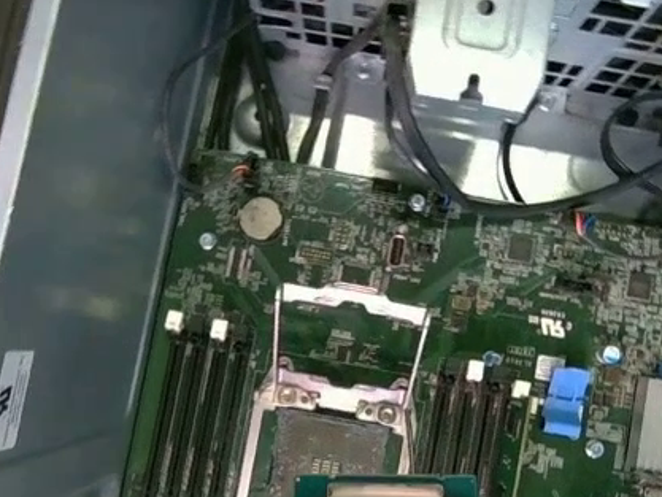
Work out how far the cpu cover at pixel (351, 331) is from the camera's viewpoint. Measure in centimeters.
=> 29
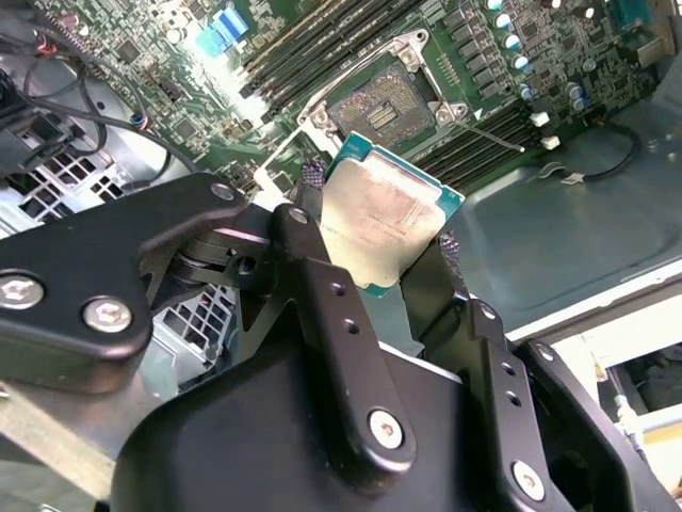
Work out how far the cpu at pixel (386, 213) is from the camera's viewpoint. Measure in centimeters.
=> 14
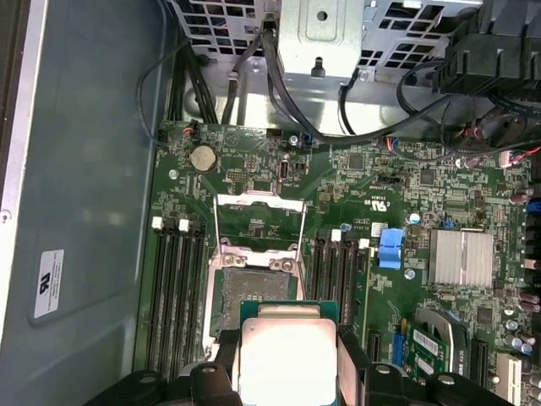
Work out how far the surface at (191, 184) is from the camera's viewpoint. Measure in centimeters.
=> 27
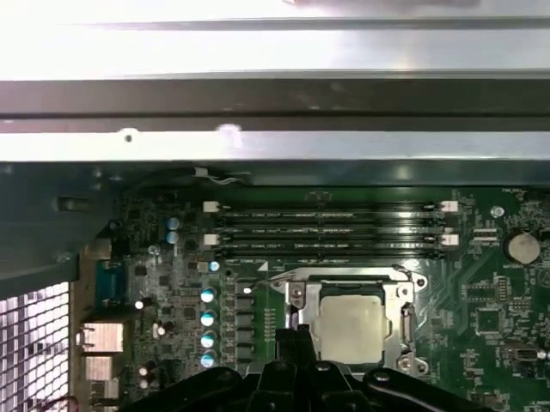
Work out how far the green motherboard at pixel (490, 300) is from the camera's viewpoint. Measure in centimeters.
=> 22
